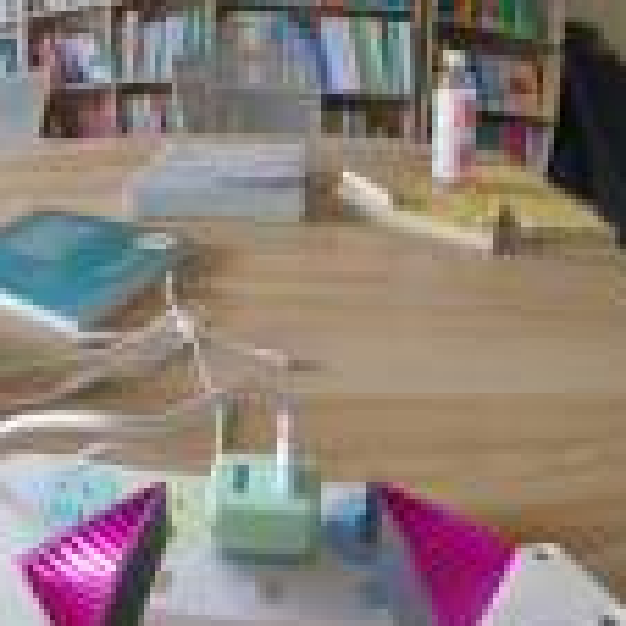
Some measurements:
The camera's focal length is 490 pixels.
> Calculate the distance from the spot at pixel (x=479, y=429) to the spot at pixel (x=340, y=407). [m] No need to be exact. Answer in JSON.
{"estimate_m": 0.10}
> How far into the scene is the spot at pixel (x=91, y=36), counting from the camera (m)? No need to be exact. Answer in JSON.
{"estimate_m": 1.62}
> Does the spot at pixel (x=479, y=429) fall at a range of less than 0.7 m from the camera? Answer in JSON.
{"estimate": true}
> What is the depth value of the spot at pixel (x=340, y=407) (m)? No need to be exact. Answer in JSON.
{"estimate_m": 0.32}
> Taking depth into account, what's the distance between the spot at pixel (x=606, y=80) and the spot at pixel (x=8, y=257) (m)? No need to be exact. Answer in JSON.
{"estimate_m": 2.21}
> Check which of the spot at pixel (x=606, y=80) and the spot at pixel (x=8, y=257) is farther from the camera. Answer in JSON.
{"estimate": "spot at pixel (x=606, y=80)"}
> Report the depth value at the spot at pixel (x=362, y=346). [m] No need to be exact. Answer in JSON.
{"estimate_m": 0.38}
